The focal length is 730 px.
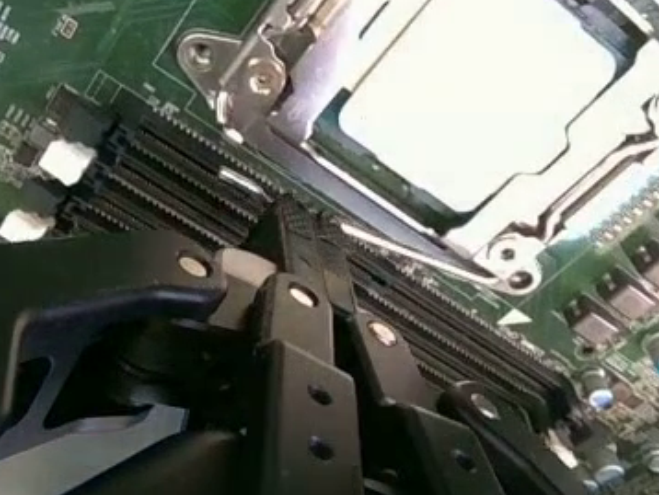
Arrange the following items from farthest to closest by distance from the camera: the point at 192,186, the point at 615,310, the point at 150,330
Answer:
the point at 615,310 > the point at 192,186 > the point at 150,330

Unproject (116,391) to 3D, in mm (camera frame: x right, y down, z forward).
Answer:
(-31, 21, 103)

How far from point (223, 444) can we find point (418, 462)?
0.025 meters

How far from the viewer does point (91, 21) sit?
0.145 metres

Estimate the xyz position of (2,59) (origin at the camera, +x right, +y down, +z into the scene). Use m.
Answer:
(-0.068, -0.040, 0.148)

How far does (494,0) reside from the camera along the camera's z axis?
0.140 metres

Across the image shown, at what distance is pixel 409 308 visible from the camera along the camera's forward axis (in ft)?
0.610

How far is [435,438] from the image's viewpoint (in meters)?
0.096

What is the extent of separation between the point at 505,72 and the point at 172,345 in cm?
8.6

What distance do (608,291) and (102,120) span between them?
12.4 cm

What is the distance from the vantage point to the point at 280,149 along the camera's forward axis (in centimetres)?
16.0

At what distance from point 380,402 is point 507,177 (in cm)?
7.4

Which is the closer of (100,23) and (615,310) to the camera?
(100,23)

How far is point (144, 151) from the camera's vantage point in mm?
158

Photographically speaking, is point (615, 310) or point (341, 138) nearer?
point (341, 138)

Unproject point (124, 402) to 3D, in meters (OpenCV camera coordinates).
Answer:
(-0.030, 0.023, 0.104)

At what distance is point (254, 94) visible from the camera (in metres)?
0.149

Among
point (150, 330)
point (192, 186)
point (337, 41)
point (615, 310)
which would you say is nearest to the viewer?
point (150, 330)

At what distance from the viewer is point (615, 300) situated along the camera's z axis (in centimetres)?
18.2

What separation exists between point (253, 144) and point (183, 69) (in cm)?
2.2

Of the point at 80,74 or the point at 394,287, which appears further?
the point at 394,287

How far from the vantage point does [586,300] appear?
0.187m
